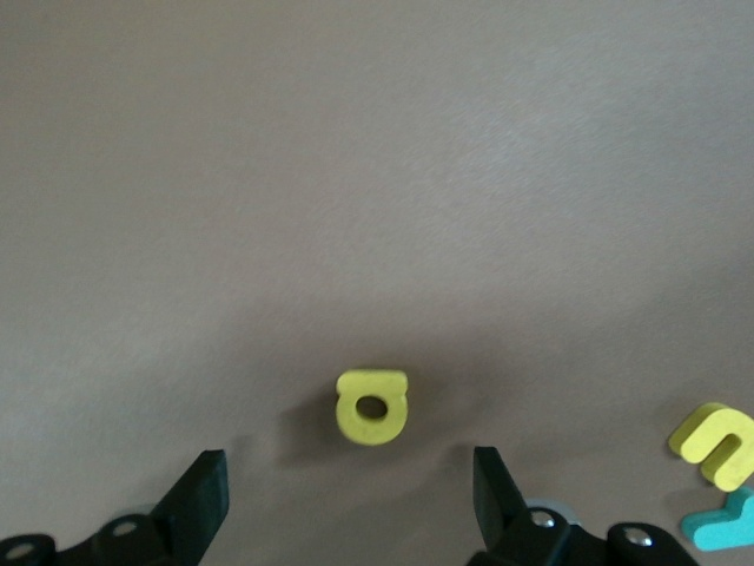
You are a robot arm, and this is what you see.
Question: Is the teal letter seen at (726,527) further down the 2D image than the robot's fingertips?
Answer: Yes.

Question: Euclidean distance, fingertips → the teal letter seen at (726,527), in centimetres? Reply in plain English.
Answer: Straight-line range from the fingertips to the teal letter seen at (726,527): 12.7 cm.

